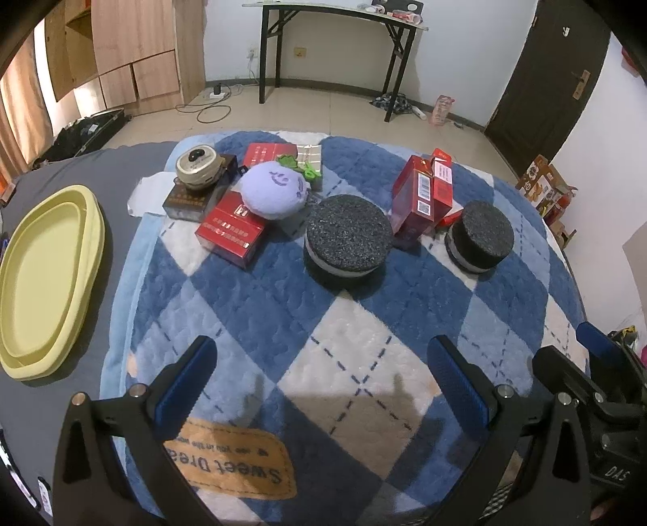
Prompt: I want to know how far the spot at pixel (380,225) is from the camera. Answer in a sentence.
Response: The distance between the camera and the spot at pixel (380,225) comes out to 7.5 inches.

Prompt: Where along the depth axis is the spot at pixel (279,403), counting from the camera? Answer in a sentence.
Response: From the look of it, the spot at pixel (279,403) is 6.8 inches from the camera.

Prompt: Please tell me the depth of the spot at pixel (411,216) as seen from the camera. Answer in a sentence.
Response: The camera sees the spot at pixel (411,216) at a depth of 7.7 inches.

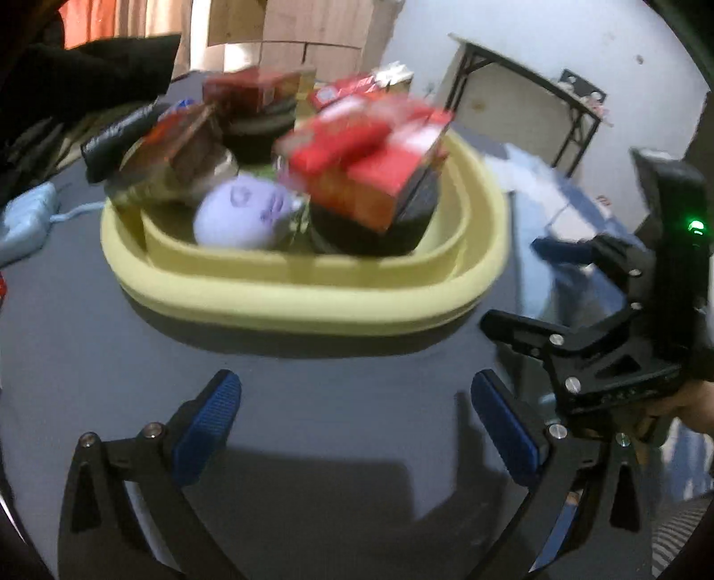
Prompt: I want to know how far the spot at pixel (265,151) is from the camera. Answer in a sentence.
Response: The distance between the camera and the spot at pixel (265,151) comes out to 7.9 inches.

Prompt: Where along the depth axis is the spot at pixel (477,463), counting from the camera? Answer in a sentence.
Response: From the look of it, the spot at pixel (477,463) is 5.0 inches from the camera.

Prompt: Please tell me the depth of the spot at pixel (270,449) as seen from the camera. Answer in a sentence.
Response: The camera sees the spot at pixel (270,449) at a depth of 4.5 inches.

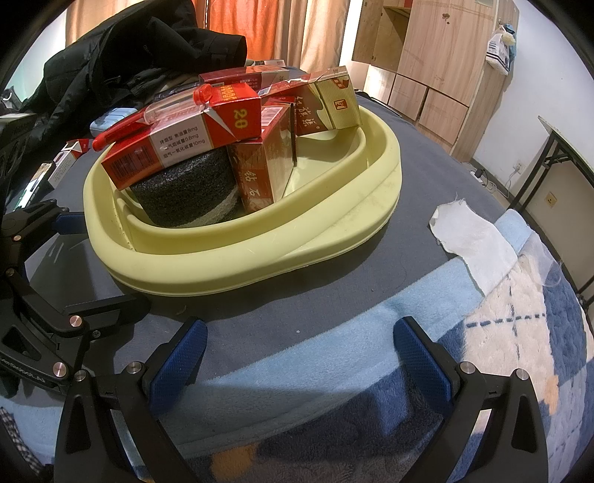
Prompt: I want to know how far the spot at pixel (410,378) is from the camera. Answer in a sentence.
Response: The distance between the camera and the spot at pixel (410,378) comes out to 3.9 inches.

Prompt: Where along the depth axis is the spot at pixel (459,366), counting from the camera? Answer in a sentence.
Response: From the look of it, the spot at pixel (459,366) is 2.8 inches from the camera.

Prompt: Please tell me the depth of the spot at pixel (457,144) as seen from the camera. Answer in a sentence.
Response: The camera sees the spot at pixel (457,144) at a depth of 45.7 inches.

